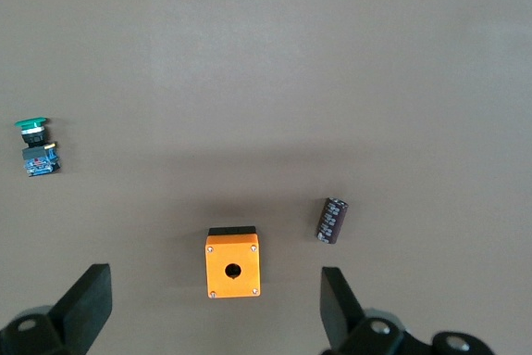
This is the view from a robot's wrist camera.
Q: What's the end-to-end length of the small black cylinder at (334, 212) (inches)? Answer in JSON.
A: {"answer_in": 2.6}
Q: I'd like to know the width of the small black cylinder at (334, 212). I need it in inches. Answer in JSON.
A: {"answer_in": 1.3}
